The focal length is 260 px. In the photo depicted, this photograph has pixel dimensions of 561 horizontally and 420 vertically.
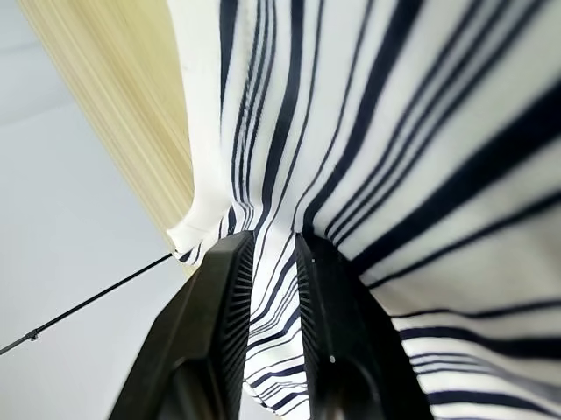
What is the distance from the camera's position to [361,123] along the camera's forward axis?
60 mm

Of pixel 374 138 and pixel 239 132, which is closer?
pixel 374 138

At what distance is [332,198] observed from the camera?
7.5 centimetres

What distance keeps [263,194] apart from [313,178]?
0.095 ft

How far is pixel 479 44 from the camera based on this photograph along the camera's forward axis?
42 millimetres

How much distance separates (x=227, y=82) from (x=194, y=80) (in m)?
0.022

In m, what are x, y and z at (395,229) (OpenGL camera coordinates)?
(0.028, -0.001, -0.066)

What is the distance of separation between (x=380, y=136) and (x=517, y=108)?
0.078 feet

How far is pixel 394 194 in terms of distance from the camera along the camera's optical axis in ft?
0.203

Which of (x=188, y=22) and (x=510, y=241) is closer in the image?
(x=510, y=241)

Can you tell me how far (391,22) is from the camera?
0.048 m

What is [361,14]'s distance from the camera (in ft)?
0.154

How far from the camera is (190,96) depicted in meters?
0.108

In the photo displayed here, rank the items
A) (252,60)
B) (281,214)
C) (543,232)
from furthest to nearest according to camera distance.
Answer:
(281,214) → (252,60) → (543,232)

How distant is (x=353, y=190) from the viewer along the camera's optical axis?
6.8cm

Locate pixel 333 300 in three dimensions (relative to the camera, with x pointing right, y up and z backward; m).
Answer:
(0.012, -0.018, -0.063)

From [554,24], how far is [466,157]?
0.022 m

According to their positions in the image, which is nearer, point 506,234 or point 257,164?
point 506,234

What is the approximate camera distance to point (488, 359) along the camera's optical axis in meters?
0.068

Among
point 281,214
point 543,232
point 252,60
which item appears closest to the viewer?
point 543,232

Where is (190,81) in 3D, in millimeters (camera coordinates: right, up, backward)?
(-36, 56, -103)

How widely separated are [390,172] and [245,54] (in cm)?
5.3

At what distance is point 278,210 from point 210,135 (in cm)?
4.3
